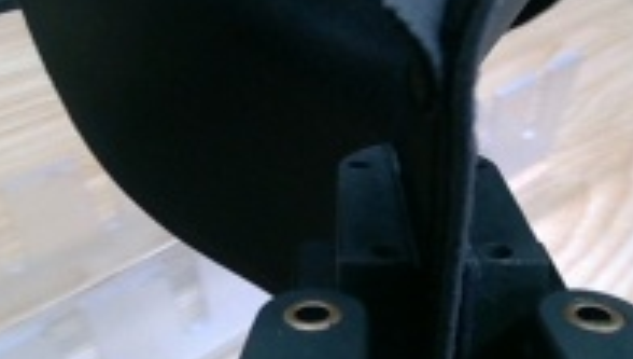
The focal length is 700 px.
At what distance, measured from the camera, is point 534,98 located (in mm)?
327

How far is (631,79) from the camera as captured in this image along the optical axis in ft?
1.46

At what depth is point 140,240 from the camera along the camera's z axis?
0.996 feet

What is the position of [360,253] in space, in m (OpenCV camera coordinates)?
(0.005, 0.009, 0.081)

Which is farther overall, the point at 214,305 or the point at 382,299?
the point at 214,305

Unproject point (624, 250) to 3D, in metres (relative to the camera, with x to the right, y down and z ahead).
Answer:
(0.148, 0.034, 0.328)

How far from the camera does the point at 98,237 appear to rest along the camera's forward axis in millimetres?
285

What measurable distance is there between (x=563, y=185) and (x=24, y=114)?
0.956 feet

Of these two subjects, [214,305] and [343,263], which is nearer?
[343,263]

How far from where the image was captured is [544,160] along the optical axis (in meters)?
0.38

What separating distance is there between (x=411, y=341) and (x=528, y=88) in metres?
0.26

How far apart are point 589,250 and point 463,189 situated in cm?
28.3

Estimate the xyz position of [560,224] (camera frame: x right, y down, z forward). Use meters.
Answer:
(0.121, 0.022, 0.339)

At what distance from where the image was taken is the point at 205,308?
0.25m

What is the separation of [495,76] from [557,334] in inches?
15.32

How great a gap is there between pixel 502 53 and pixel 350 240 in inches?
15.92

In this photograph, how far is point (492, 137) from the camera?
1.060ft

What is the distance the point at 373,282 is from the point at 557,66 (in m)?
0.28

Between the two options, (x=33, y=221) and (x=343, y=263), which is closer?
(x=343, y=263)

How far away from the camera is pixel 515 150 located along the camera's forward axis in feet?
1.13

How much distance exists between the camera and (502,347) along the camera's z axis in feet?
0.26
